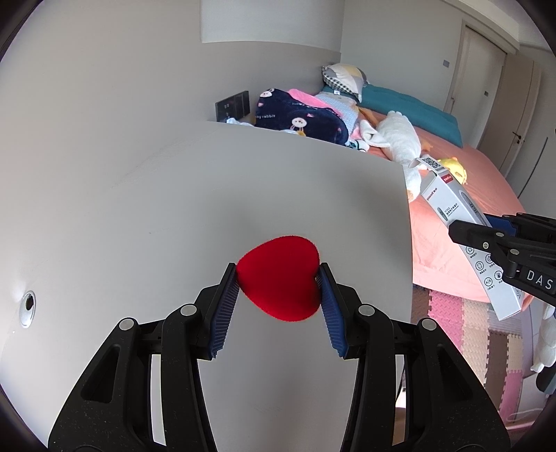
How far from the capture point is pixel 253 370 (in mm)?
149

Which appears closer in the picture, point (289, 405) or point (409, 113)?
point (289, 405)

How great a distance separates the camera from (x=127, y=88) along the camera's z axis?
0.250 meters

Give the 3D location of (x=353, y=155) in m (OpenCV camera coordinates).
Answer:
(0.148, -0.132, 0.395)

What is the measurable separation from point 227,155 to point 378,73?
2.847 metres

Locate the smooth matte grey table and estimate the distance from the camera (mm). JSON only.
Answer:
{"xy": [174, 209], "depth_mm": 273}

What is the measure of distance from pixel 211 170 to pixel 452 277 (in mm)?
1175

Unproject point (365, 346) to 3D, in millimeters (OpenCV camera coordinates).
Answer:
(30, 43, 61)

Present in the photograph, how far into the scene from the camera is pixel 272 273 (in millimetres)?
105

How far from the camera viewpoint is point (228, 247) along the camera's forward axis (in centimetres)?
23.6

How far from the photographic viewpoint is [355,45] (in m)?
1.904

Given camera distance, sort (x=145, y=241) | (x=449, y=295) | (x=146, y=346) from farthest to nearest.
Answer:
(x=449, y=295) > (x=145, y=241) > (x=146, y=346)

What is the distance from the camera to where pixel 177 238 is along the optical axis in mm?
239

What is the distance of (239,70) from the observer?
20.87 inches

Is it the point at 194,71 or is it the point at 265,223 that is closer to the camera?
the point at 265,223

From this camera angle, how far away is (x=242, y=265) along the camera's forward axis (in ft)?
0.357

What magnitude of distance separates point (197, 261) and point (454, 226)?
0.249 m

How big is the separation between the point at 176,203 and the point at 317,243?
0.200m
